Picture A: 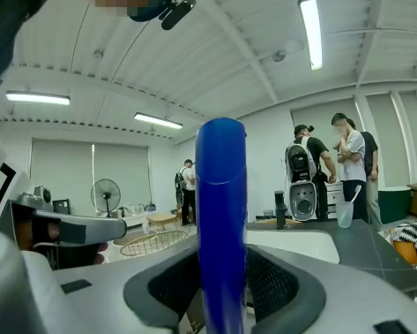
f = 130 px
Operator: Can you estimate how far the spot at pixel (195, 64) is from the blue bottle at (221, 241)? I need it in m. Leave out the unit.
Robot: 2.41
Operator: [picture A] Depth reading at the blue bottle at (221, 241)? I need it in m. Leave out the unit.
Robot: 0.07
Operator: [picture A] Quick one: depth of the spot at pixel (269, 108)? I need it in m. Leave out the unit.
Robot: 2.89
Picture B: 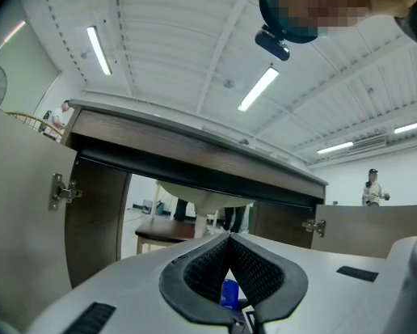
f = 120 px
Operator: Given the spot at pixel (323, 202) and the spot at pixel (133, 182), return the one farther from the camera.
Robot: spot at pixel (133, 182)
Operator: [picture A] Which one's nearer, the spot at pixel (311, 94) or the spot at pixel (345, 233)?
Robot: spot at pixel (345, 233)
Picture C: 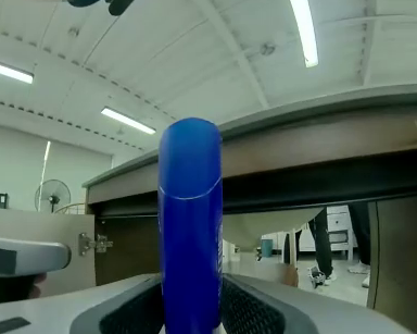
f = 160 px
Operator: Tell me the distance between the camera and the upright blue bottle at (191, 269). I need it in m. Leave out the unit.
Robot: 0.07
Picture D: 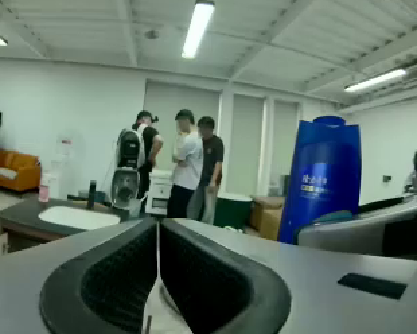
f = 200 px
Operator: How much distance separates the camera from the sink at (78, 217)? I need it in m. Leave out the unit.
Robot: 0.99
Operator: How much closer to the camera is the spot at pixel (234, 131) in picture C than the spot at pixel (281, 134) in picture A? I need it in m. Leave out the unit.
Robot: 2.51
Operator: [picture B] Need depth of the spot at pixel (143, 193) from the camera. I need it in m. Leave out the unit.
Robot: 2.63
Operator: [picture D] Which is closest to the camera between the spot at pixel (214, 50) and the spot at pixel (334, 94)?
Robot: spot at pixel (214, 50)
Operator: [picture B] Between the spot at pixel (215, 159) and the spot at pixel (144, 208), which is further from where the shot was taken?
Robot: spot at pixel (144, 208)
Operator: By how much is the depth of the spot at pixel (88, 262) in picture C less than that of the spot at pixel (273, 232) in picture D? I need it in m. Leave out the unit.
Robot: 2.67
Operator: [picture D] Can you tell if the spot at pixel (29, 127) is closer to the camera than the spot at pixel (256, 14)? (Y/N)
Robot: N.
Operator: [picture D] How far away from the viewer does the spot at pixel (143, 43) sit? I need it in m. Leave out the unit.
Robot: 2.66
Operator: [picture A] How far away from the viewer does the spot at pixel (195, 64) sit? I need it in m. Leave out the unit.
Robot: 1.84
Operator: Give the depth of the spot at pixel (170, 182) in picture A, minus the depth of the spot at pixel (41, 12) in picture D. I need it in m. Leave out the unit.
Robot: 3.03
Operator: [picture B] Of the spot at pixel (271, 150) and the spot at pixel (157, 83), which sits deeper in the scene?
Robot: spot at pixel (271, 150)
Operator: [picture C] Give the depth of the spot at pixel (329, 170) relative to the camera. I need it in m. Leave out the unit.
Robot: 0.14
